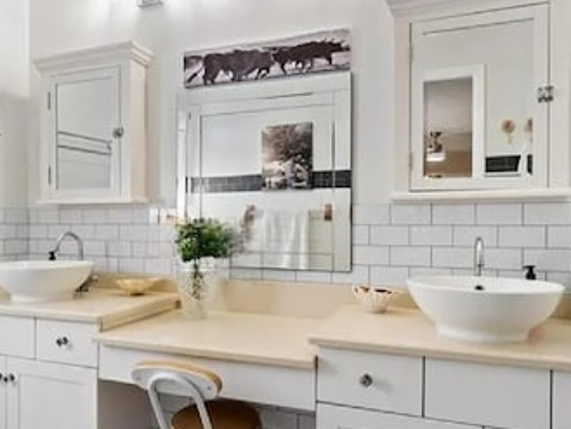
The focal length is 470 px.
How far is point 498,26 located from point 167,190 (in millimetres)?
1499

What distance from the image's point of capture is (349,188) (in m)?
1.94

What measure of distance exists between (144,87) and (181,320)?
1.14 meters

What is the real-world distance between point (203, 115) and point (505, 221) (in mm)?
1318

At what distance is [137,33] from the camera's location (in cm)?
231

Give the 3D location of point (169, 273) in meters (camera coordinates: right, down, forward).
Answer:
(-0.56, 0.28, 2.22)

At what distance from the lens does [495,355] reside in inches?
48.8

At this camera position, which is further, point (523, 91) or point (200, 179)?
point (200, 179)

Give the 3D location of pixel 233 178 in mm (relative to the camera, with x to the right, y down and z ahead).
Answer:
(-235, -160, 2095)

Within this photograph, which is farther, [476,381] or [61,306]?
[61,306]

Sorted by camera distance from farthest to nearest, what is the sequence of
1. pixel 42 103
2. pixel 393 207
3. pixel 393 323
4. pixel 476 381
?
pixel 42 103 > pixel 393 207 > pixel 393 323 > pixel 476 381

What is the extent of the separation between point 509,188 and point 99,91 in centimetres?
185

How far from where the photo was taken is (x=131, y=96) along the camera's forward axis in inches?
86.3

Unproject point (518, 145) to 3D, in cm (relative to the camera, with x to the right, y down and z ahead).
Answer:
(81, -24, 172)

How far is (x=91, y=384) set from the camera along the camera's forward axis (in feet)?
5.47

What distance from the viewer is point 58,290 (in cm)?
194

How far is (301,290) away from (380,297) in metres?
0.37

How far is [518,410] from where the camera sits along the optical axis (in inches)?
48.8

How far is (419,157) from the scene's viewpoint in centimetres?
182

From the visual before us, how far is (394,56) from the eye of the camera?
1.85 meters

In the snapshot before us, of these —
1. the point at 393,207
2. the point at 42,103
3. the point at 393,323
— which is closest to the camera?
the point at 393,323

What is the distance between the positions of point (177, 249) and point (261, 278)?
1.26ft

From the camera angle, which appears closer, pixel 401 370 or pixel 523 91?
pixel 401 370
